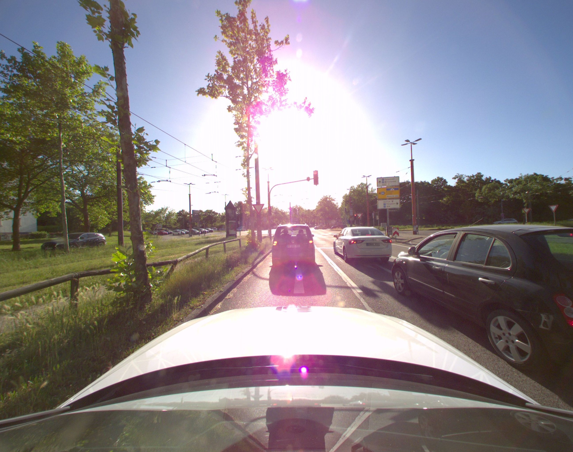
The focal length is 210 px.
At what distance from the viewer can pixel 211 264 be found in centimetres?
717

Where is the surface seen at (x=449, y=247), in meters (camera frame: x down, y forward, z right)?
(0.35, 3.37, 2.50)

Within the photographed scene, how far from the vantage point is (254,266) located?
7828 mm

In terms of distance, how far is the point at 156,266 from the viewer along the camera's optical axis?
12.7 feet

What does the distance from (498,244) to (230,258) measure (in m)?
7.12

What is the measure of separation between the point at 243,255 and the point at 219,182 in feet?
48.4

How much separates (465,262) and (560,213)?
76.6 meters

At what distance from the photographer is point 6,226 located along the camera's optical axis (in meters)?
35.8

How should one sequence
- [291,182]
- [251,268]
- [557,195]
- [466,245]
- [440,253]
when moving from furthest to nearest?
[557,195] → [291,182] → [251,268] → [440,253] → [466,245]

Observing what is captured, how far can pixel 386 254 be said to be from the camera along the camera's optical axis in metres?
8.13

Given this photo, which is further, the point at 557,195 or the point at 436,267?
the point at 557,195

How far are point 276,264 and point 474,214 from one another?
71.6 m

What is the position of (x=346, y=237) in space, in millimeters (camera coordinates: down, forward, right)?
(513, 8872, 2312)

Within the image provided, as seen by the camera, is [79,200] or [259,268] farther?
[79,200]

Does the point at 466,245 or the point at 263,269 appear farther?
the point at 263,269

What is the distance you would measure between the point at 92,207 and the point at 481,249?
1645 inches

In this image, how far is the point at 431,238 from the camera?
13.1 feet

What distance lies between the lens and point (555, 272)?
85.3 inches

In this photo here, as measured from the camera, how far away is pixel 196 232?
59.8 m

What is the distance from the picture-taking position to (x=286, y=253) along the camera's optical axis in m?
8.08

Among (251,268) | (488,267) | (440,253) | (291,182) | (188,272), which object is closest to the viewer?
(488,267)

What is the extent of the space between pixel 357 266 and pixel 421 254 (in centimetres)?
404

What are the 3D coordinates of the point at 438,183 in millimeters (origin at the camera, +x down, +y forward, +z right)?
(-12434, 65361, 44959)
